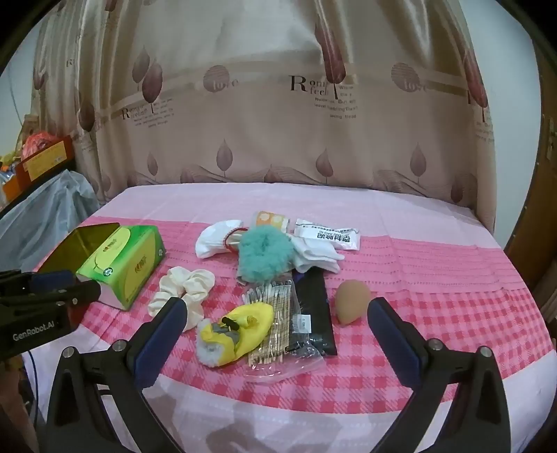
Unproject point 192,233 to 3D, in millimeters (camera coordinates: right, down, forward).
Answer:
(-164, -6, 394)

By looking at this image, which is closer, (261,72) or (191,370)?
(191,370)

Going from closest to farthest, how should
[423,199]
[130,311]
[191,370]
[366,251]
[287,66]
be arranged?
[191,370] < [130,311] < [366,251] < [287,66] < [423,199]

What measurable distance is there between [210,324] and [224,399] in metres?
0.079

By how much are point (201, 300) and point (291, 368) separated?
0.423 ft

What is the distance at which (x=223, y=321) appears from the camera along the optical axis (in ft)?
0.665

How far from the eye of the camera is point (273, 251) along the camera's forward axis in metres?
0.255

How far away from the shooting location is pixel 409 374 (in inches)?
2.24

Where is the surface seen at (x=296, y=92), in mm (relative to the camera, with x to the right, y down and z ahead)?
(47, -342, 428)

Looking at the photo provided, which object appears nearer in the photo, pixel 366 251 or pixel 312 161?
pixel 366 251

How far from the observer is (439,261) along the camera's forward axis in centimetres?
29.4

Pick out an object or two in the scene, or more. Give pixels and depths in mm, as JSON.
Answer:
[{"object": "black packet", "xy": [315, 310], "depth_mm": 231}, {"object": "curtain", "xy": [279, 105], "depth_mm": 455}, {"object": "white printed sachet", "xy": [334, 239], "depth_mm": 335}, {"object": "pink checked cloth", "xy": [435, 314], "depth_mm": 215}]

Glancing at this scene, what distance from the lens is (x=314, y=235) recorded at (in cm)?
34.5

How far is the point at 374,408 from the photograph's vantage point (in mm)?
138

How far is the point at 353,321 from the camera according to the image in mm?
216

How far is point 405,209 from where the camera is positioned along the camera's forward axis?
43.9 centimetres

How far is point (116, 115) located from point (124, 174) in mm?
242

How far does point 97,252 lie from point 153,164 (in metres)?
0.493
